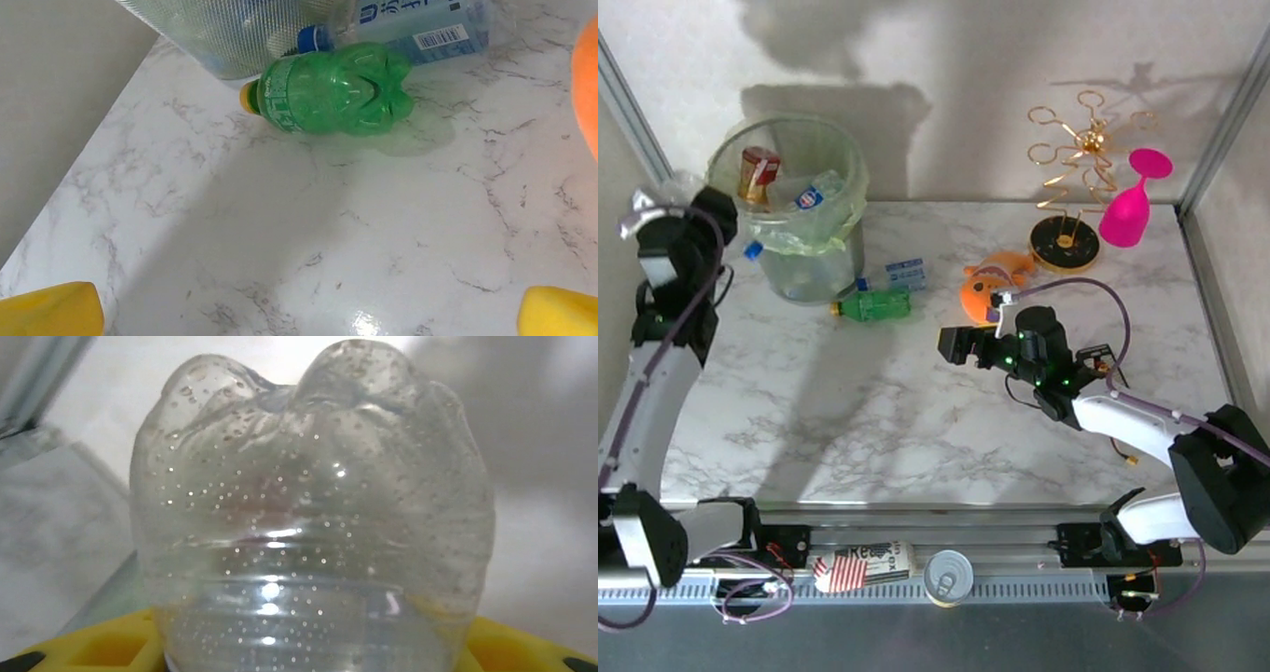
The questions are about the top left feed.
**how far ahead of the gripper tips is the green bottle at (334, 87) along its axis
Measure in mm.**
190

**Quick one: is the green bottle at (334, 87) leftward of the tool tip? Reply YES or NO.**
NO

